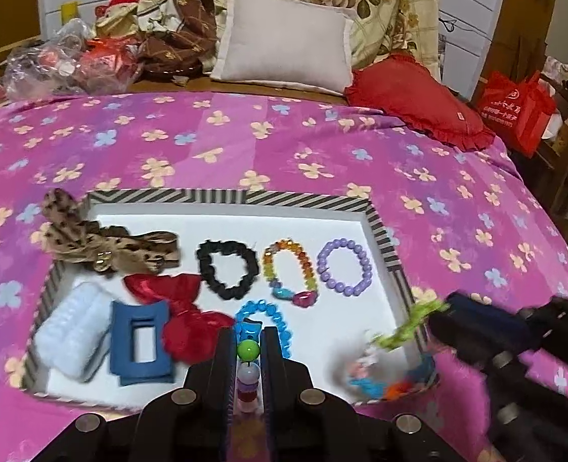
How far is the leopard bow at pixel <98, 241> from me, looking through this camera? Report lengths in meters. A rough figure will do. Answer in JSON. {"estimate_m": 0.24}
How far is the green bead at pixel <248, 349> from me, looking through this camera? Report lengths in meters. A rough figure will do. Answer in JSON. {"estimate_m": 0.11}
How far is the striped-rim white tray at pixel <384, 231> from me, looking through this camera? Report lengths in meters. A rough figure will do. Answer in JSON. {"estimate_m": 0.33}
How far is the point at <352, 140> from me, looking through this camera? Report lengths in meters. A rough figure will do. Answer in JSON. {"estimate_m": 0.54}
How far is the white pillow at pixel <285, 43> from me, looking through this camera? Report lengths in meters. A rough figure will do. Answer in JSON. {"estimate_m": 0.77}
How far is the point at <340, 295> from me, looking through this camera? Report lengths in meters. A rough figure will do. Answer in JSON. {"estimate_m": 0.30}
